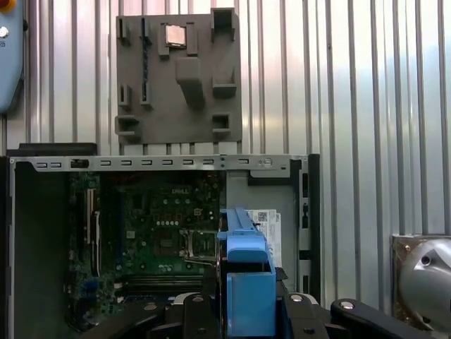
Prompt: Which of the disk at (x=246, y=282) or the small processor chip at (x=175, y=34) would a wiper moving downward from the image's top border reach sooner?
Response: the small processor chip

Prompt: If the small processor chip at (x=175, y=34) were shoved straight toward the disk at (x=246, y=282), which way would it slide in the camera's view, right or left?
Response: right

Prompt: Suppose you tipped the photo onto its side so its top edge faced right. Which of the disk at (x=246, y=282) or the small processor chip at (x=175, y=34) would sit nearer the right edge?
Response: the small processor chip

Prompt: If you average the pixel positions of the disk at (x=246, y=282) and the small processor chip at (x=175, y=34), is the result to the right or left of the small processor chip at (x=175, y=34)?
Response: right

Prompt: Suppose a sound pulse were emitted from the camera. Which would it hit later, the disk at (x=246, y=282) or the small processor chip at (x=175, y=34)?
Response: the small processor chip

